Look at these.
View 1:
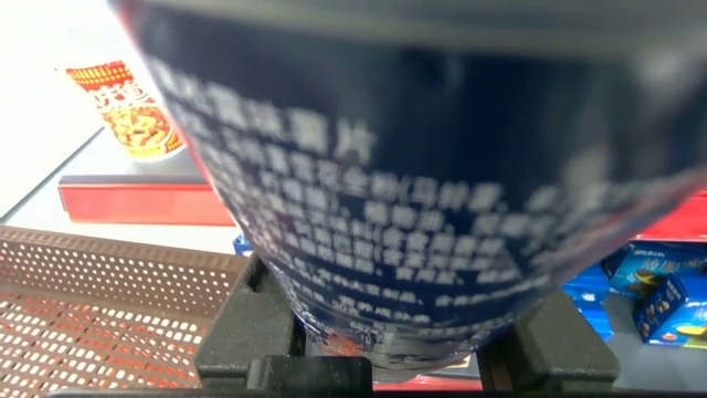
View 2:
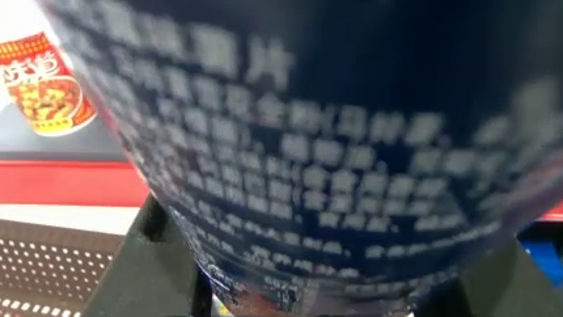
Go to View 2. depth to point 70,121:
40.1 centimeters
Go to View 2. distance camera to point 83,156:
38.3 centimeters
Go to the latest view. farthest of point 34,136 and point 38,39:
Point 34,136
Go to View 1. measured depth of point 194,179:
34.8 centimeters
